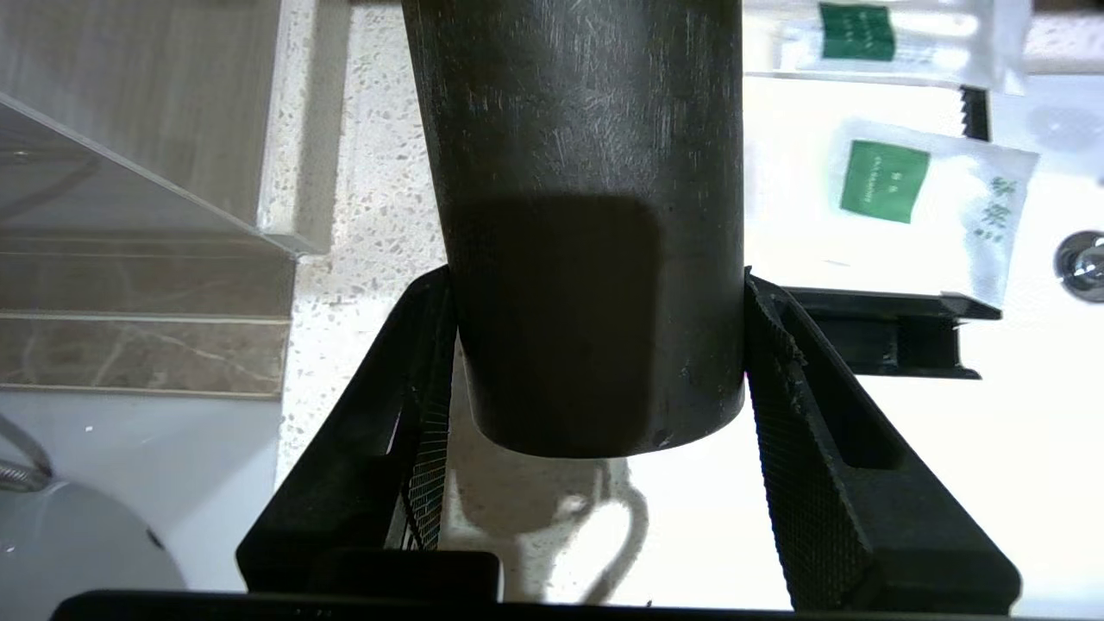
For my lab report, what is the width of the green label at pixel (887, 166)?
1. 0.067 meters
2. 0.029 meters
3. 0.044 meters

2. 0.029 meters

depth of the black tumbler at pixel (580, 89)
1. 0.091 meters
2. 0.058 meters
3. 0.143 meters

1. 0.091 meters

